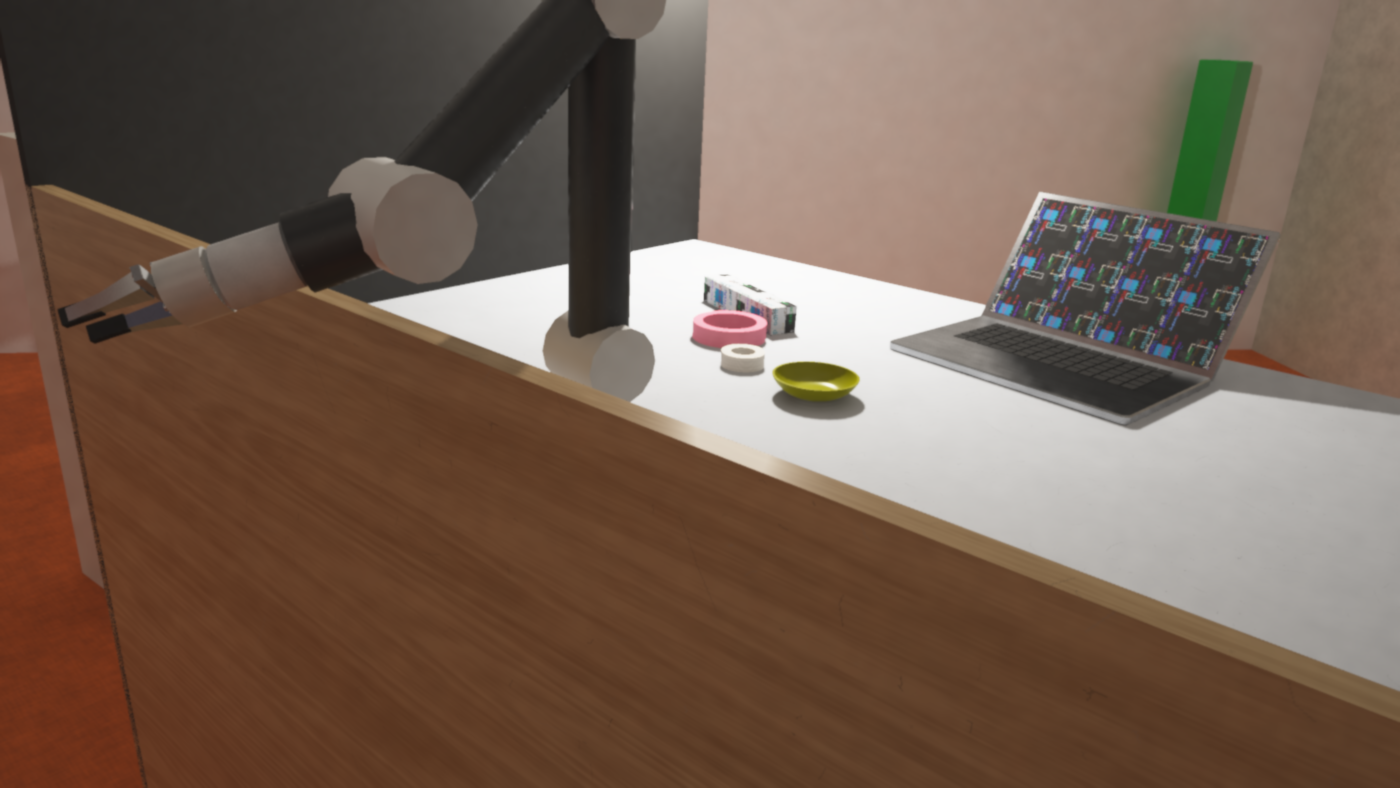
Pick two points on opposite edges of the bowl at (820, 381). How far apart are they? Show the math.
True size ~ 10.0 cm
Endpoints: (776, 381), (859, 381)
Apparent size = 859 - 776 = 83 px
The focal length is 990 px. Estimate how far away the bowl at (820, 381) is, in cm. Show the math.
Depth = focal length * true size / apparent size = 990 * 10.0 / 83 = 119.3 cm
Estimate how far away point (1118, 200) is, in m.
4.157
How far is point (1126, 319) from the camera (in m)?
1.366
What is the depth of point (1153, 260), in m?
1.370
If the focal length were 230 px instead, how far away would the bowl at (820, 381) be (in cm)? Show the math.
Depth = focal length * true size / apparent size = 230 * 10.0 / 83 = 27.7 cm
